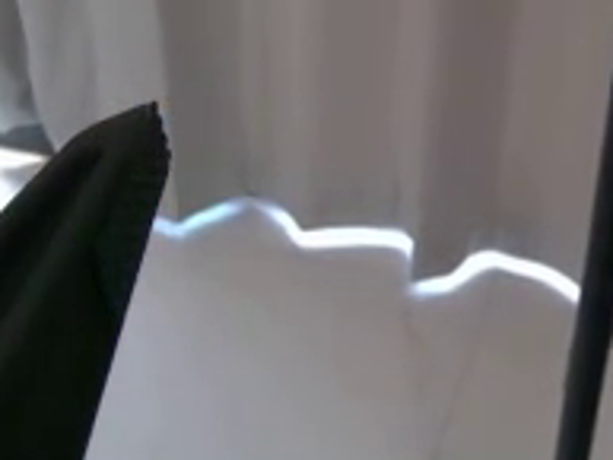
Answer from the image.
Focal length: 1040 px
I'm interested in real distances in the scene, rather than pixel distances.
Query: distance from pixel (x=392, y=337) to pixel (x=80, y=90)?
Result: about 1.9 feet
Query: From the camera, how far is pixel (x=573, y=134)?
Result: about 4.4 feet
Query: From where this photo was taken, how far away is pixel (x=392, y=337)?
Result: about 4.6 feet
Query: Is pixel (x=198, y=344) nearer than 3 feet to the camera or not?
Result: no
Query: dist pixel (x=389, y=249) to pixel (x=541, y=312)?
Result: about 0.8 feet
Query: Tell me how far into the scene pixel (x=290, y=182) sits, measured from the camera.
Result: about 5.1 feet
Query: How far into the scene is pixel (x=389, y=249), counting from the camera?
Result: about 5.1 feet
